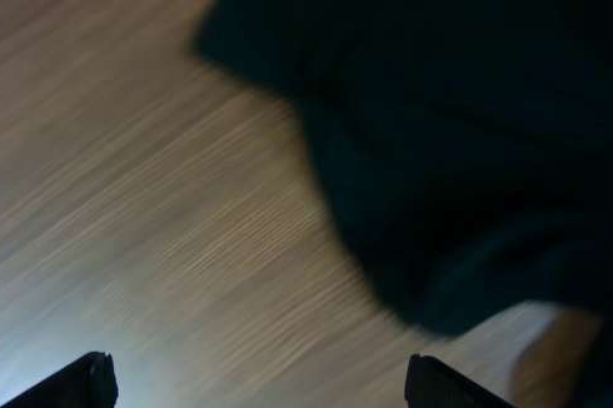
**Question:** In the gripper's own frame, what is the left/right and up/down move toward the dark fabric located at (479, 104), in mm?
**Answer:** 116 mm to the right; 40 mm up.

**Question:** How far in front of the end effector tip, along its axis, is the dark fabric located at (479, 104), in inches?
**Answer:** 5.9 in.

